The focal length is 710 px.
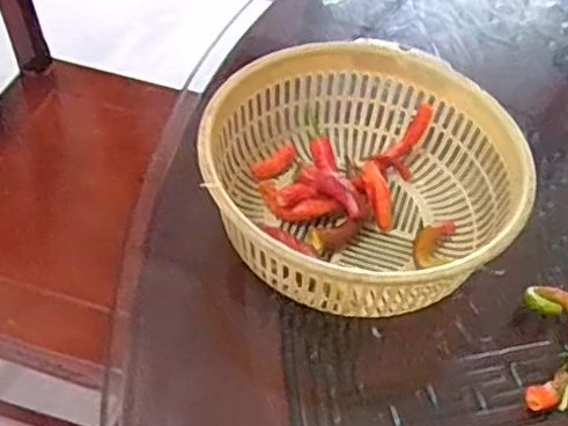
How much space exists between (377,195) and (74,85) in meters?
0.73

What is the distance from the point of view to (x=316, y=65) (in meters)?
0.49

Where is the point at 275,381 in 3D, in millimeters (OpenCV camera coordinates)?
(-5, 96, 403)

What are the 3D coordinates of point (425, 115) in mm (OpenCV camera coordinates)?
(98, -68, 495)

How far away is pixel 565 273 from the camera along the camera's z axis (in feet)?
1.54

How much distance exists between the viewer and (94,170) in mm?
994

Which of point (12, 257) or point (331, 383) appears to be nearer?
point (331, 383)

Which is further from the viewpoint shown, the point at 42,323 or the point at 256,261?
the point at 42,323

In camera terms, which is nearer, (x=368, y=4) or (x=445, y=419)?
(x=445, y=419)

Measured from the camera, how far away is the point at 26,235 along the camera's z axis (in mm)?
962

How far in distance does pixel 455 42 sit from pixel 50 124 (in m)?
0.64

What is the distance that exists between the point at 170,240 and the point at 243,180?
0.07 metres

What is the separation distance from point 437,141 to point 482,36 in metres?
0.19

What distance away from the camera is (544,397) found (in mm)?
390

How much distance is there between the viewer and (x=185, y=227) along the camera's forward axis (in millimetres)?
461

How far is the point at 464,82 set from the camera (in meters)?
0.48

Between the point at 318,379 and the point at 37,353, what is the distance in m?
0.49

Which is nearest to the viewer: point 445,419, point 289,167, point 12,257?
point 445,419

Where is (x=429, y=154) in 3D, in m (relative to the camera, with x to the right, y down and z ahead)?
(0.103, -0.041, 0.504)

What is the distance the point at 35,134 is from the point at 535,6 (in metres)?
0.70

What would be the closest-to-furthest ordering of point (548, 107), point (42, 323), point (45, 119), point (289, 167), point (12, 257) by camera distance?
point (289, 167) < point (548, 107) < point (42, 323) < point (12, 257) < point (45, 119)

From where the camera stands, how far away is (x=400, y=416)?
0.39m

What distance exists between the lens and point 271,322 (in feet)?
1.40
